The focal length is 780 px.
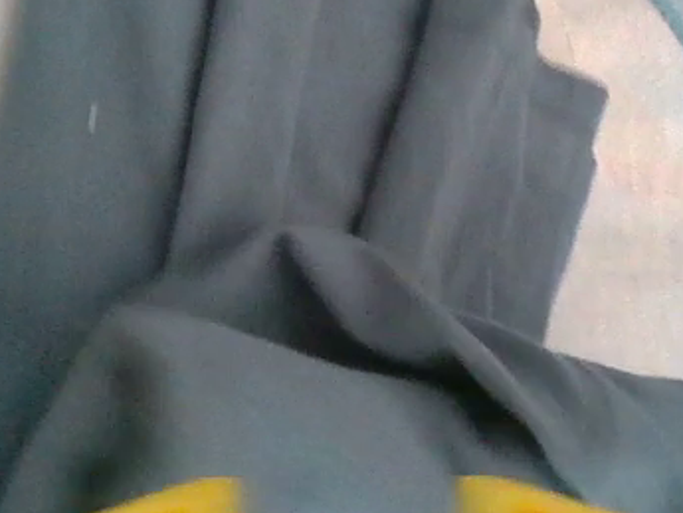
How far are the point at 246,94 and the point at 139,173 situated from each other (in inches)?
1.51

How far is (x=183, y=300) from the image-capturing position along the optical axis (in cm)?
18.7

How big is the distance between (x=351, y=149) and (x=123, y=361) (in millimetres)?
102

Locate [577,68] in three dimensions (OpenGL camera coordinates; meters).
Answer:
(0.101, 0.080, -0.328)

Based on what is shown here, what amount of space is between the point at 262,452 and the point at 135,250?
0.058 metres

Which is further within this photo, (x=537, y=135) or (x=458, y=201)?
(x=537, y=135)

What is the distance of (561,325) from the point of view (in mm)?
335

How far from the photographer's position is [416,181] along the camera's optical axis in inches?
9.90

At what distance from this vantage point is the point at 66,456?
0.545ft

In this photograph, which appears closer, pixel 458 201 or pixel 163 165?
pixel 163 165

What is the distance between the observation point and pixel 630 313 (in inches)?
14.97

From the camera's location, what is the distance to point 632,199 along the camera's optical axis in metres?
0.373

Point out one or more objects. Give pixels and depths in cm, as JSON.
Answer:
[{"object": "t-shirt", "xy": [313, 143], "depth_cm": 22.8}]

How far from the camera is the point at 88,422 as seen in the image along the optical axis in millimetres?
168

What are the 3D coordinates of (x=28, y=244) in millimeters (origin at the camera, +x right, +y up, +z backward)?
(-69, 3, -171)

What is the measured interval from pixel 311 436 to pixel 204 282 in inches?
1.79

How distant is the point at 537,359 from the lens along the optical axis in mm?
221

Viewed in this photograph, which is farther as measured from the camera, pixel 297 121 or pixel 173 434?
pixel 297 121
